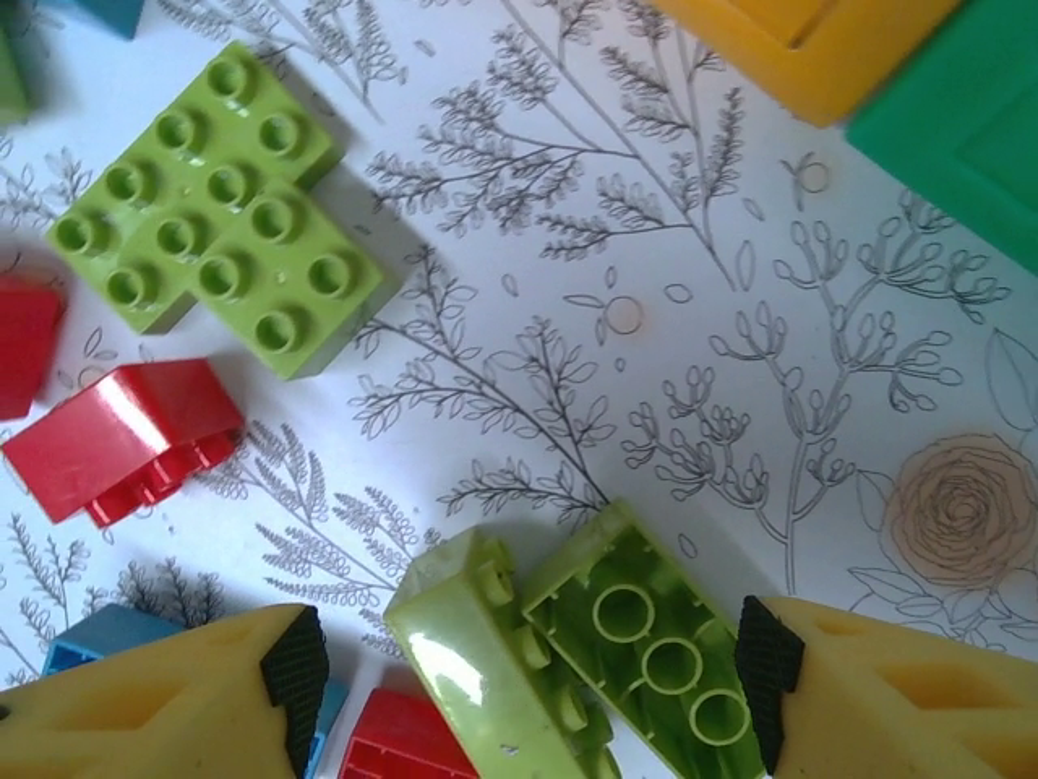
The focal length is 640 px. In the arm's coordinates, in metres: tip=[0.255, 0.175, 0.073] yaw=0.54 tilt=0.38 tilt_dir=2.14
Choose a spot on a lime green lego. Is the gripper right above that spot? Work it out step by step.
Lime green lego: pixel (610, 601)
Spot straight below the gripper: (531, 518)
Error right in the image ~ 0.017 m
Error up in the image ~ -0.016 m
Image right, in the arm's axes = (cos(yaw), sin(yaw)) = (cos(0.54), sin(0.54)) = (0.858, 0.514)
Image up, in the arm's axes = (-sin(yaw), cos(yaw)) = (-0.514, 0.858)
Move = error right * image right + error up * image up = 0.017 * (0.858, 0.514) + (-0.016) * (-0.514, 0.858) = (0.023, -0.005) m
Goal = tip + move = (0.255, 0.175) + (0.023, -0.005) = (0.278, 0.170) m
Distance to move = sqrt(0.023**2 + (-0.005)**2) = 0.024 m
Lined up (within 0.02 m)? 0.024 >= 0.02, so no
